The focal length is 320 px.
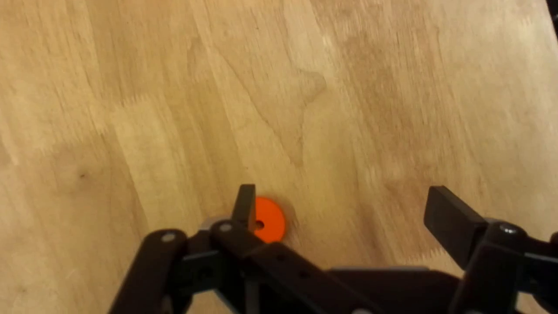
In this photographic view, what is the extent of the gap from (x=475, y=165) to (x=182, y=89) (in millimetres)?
204

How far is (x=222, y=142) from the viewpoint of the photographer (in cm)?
21.8

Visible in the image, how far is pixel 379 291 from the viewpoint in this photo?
87mm

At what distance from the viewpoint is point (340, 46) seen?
0.213 meters

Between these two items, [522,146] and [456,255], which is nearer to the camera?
[456,255]

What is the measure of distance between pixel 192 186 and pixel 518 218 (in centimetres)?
22.1

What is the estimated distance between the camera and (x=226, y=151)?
21.8 centimetres

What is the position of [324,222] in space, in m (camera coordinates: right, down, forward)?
(0.030, 0.043, 0.219)

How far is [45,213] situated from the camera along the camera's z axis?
0.223 m

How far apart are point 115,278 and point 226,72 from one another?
0.163m

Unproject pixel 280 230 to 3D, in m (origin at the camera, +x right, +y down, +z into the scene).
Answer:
(0.000, 0.047, 0.210)

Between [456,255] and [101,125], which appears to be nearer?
[456,255]

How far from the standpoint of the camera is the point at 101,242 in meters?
0.223

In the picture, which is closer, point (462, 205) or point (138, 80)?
point (462, 205)

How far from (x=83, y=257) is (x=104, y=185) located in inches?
2.09

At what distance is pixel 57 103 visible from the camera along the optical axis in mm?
219

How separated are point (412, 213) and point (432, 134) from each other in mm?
55

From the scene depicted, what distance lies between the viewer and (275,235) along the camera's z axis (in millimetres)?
211

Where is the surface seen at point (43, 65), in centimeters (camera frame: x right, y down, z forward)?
(-16.1, -6.4, 21.8)

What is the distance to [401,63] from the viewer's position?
0.213 metres

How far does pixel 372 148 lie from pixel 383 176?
20 mm
